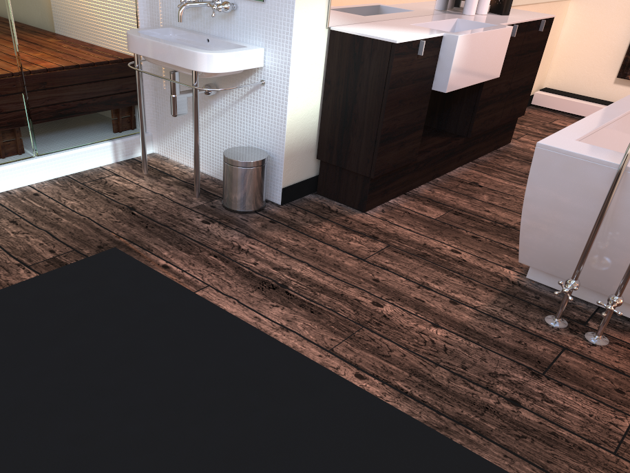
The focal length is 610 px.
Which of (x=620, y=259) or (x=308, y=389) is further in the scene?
(x=620, y=259)

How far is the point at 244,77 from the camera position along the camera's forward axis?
9.84 ft

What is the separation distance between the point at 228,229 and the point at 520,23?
2.15 meters

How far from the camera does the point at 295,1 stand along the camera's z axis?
2.67 metres

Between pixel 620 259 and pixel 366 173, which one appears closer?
pixel 620 259

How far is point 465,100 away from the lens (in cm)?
370

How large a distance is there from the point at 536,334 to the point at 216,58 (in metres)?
1.74

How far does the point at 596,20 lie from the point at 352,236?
353cm

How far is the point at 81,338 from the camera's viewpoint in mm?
827

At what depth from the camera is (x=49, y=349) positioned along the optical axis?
0.80 meters

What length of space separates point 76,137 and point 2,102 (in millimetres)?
442

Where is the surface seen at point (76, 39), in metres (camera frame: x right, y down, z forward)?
(-1.19, -0.98, 3.06)

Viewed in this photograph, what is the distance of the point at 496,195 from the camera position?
3.51 meters

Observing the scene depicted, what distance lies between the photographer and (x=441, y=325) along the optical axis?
231 cm

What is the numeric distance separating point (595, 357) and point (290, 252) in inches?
50.7

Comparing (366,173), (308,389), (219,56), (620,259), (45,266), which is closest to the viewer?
(308,389)

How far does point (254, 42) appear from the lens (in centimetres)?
289

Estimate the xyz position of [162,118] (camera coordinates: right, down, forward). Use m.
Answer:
(-0.88, -0.68, 3.52)

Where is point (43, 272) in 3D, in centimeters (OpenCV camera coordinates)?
(-108, 14, 240)

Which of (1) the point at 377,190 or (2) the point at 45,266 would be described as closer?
(2) the point at 45,266

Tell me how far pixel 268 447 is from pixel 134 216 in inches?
93.7

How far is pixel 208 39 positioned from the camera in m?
2.99

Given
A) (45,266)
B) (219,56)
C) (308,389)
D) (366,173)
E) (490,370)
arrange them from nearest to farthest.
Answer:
(308,389) → (490,370) → (45,266) → (219,56) → (366,173)
